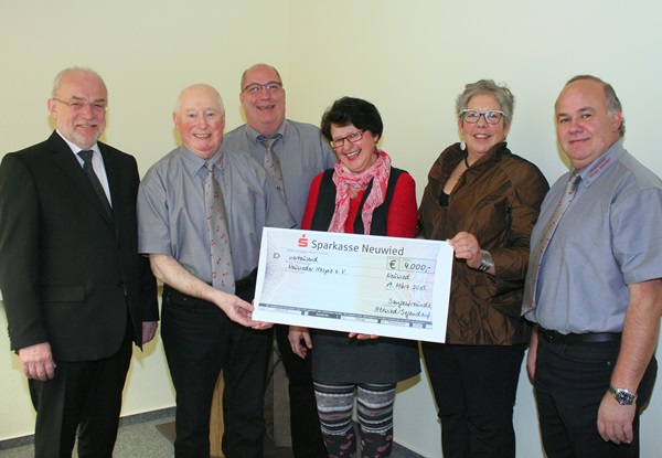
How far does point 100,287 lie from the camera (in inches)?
96.9

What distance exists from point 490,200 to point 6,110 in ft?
8.75

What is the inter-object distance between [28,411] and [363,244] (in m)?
2.59

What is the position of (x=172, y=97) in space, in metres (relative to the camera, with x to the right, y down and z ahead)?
(-1.00, -0.83, 4.05)

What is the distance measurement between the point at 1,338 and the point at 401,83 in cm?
268

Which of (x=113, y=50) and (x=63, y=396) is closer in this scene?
(x=63, y=396)

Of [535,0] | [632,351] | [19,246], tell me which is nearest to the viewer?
[632,351]

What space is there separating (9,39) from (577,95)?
295 centimetres

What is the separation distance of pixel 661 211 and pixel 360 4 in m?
2.43

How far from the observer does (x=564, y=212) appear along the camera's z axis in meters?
2.19

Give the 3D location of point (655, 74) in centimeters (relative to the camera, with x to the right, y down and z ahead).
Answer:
(119, -57, 236)

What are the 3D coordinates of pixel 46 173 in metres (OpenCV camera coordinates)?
(-1.06, -0.21, 2.41)

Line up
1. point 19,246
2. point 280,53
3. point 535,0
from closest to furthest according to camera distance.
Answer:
point 19,246
point 535,0
point 280,53

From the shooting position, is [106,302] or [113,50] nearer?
[106,302]

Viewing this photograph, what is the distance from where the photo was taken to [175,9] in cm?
403

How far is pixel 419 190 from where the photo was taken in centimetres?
350

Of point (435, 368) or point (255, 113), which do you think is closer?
point (435, 368)

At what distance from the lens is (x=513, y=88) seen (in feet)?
9.50

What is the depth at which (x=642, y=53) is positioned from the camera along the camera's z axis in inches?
94.3

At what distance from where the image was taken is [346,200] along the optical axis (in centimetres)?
263

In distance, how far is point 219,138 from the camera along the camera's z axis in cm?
261

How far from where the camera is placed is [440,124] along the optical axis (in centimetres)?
329

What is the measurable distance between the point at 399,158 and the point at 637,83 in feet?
4.64
